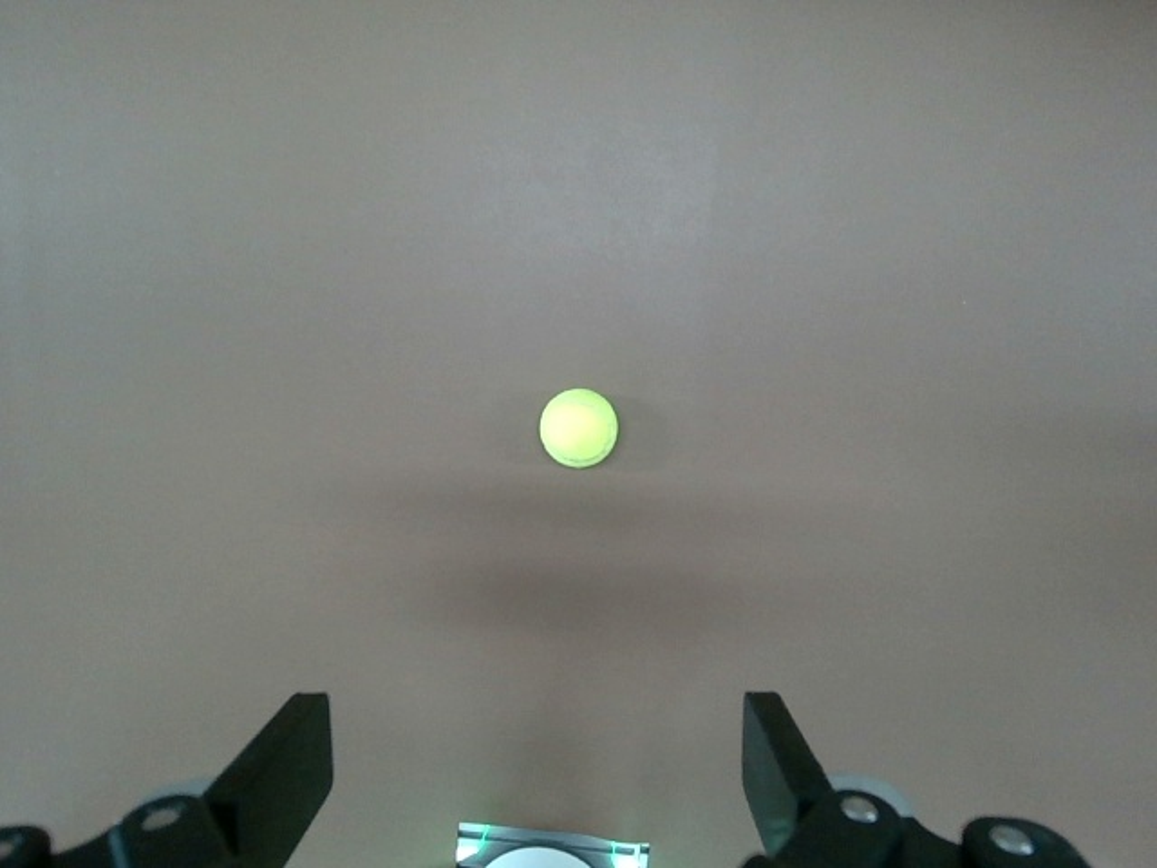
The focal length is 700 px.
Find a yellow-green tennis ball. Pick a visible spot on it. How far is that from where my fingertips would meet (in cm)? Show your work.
Where the fingertips would meet: pixel (540, 706), depth ≈ 16.4 cm
Yellow-green tennis ball: pixel (581, 424), depth ≈ 57.8 cm
Forward = object depth - fingertip depth = 57.8 - 16.4 = 41.4 cm
Right of the fingertips ≈ 0.8 cm
Down from the fingertips ≈ -7.7 cm
Straight-line distance = sqrt(forward^2 + right^2 + down^2) = sqrt(41.4^2 + 0.8^2 + (-7.7)^2) = 42.1 cm
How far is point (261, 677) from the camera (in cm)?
65.3
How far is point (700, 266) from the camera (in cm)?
57.8
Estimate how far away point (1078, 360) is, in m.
0.580
